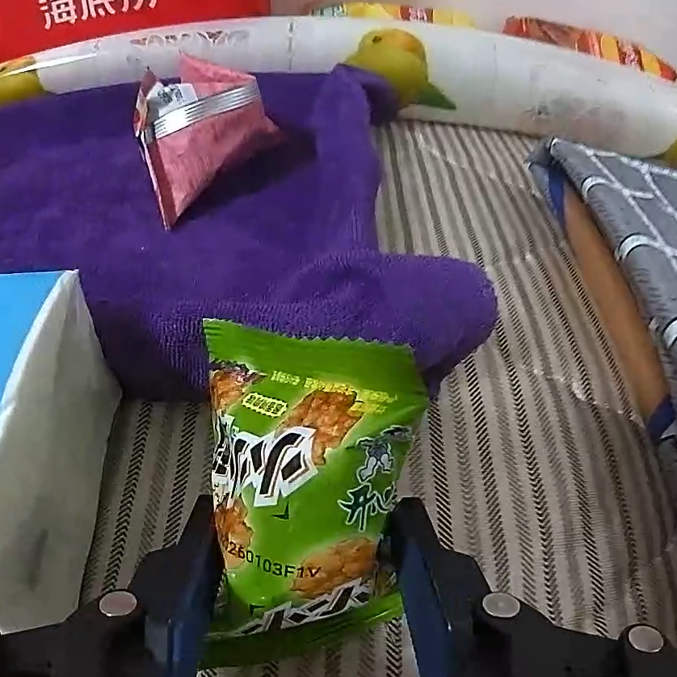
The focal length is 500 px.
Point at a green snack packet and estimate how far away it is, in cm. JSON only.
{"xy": [309, 473], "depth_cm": 8.6}
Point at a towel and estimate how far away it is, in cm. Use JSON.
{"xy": [107, 238], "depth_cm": 20.6}
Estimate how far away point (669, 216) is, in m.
0.175
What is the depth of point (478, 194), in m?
0.239
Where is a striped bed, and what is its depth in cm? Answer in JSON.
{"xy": [502, 416], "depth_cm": 15.7}
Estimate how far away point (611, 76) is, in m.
0.238
